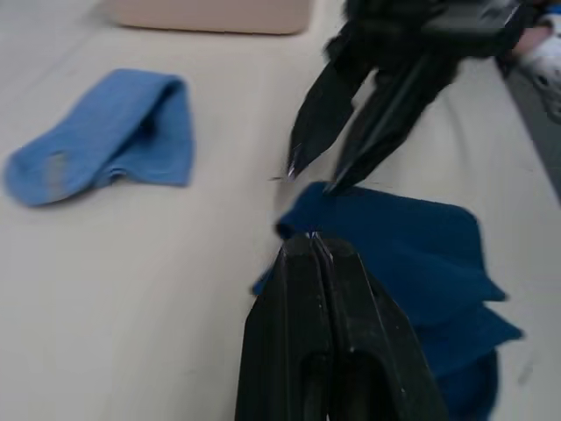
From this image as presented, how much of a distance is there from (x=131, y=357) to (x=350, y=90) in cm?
15.9

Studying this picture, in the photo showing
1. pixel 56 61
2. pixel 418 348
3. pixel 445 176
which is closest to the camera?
pixel 418 348

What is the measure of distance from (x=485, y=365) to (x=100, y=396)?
0.486 feet

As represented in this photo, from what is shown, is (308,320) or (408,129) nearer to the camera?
(308,320)

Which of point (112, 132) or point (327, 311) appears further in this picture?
point (112, 132)

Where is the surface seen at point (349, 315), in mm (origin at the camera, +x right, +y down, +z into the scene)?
(12, 18, 61)

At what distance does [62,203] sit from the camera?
0.20 meters

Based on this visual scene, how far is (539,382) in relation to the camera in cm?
13.1

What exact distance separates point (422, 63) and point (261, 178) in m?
0.10

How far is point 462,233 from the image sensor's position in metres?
0.16

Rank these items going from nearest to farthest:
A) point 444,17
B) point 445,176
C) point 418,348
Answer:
1. point 418,348
2. point 444,17
3. point 445,176

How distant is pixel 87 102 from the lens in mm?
242

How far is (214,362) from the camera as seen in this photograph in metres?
0.14

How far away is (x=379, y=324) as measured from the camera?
0.06 metres

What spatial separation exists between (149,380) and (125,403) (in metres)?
0.01

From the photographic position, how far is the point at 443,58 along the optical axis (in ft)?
0.46

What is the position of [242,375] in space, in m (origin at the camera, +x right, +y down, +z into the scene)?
(-0.006, 0.029, 0.060)

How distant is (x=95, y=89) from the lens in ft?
0.81

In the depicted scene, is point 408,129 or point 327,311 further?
point 408,129

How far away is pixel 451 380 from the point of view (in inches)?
5.02

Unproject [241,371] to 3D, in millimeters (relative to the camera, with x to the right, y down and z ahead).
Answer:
(-7, 28, 61)

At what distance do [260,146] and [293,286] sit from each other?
0.568 feet
